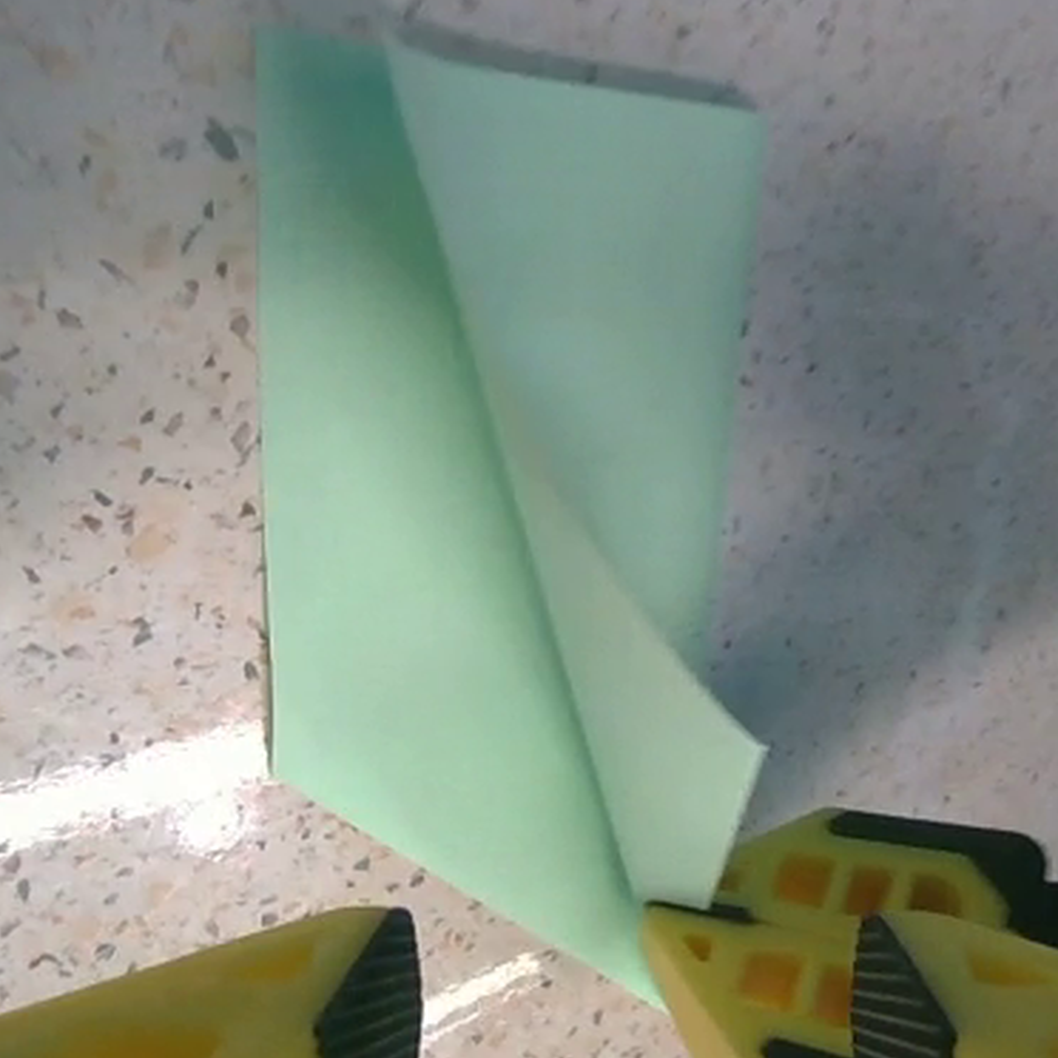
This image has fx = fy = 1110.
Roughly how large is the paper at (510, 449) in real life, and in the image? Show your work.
Physical size ≈ 14.1 cm
Opposite edges: (510, 75), (510, 917)
Size in the image = 917 - 75 = 842 px
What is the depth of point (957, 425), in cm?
27.5
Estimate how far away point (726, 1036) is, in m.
0.182
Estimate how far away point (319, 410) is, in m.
0.150
